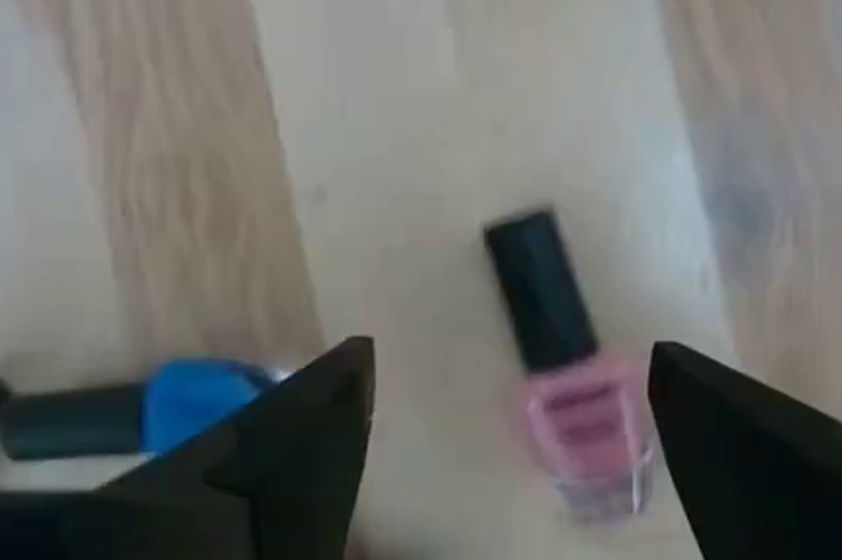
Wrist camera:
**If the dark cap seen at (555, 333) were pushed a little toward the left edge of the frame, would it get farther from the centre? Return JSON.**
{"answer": "no"}

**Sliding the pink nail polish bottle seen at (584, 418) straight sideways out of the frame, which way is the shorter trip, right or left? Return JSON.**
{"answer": "right"}

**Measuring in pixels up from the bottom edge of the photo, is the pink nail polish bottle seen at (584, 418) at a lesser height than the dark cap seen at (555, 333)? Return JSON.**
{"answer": "yes"}

